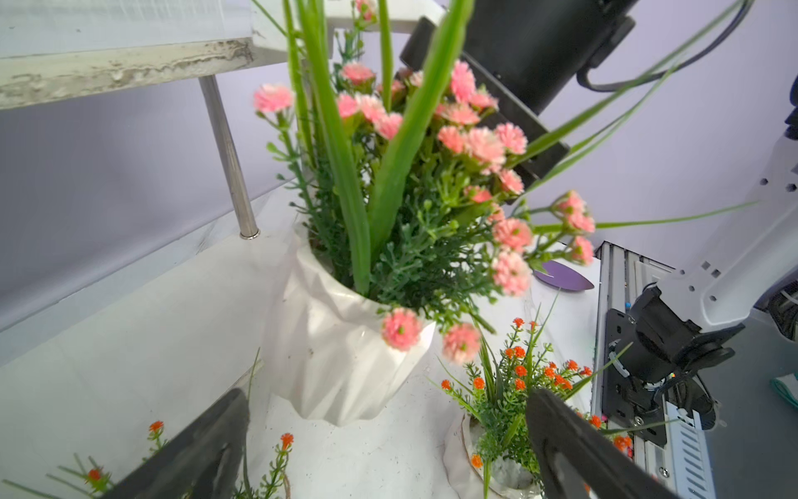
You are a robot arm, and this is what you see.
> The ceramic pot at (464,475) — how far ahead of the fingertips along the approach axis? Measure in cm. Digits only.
9.1
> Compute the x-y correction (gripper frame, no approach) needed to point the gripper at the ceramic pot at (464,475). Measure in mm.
right: 70, then down: 232
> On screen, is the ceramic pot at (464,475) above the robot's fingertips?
no
